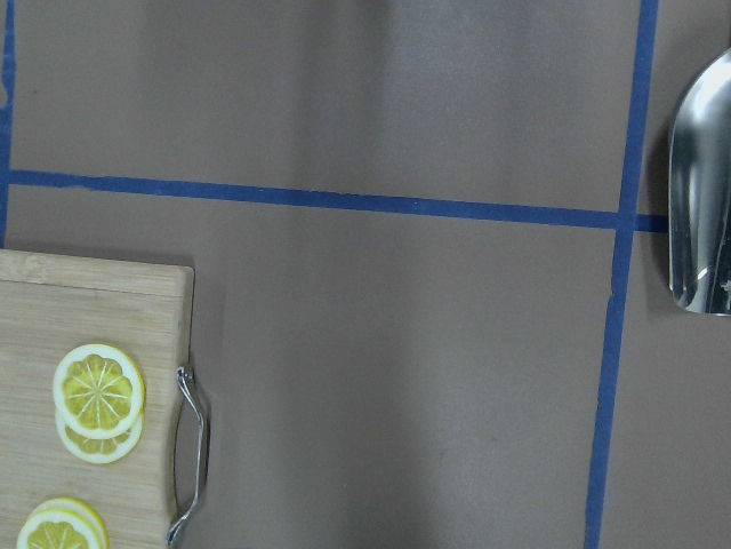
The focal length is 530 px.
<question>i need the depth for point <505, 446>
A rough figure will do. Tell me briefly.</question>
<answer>From the lens, point <505, 446> is about 324 millimetres away.</answer>
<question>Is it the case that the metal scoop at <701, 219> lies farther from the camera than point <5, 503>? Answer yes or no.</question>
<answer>no</answer>
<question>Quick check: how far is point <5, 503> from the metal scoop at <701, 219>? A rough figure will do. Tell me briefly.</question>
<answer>The segment joining point <5, 503> and the metal scoop at <701, 219> has a length of 461 millimetres.</answer>
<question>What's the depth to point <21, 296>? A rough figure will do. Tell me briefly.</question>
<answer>Looking through the camera, point <21, 296> is about 337 millimetres away.</answer>
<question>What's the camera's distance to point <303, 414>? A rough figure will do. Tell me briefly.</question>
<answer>Measured from the camera, point <303, 414> is 337 millimetres away.</answer>
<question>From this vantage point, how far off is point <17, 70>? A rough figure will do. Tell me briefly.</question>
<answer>Point <17, 70> sits 350 millimetres from the camera.</answer>
